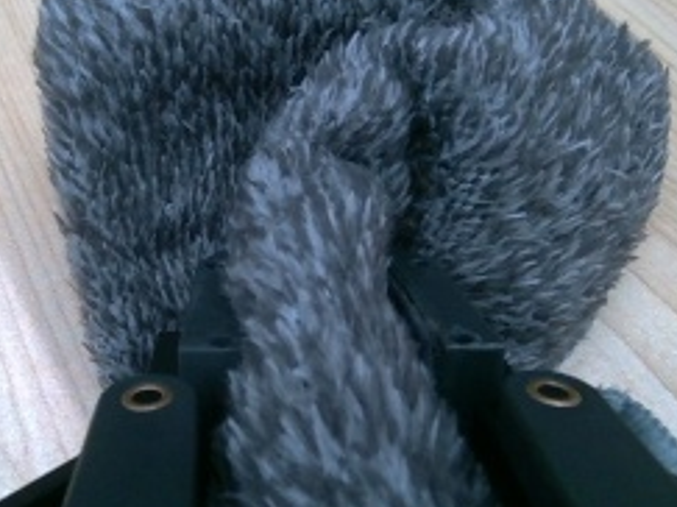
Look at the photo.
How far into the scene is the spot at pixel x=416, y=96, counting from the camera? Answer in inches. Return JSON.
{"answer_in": 3.7}

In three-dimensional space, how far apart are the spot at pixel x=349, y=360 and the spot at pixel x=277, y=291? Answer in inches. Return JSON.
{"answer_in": 0.5}

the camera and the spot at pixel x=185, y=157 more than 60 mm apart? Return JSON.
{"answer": true}

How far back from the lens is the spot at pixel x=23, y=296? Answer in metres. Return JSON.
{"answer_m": 0.122}

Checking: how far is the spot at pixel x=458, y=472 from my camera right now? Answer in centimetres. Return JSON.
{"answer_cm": 6.7}

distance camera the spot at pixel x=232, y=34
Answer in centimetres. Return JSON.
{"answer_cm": 9.4}

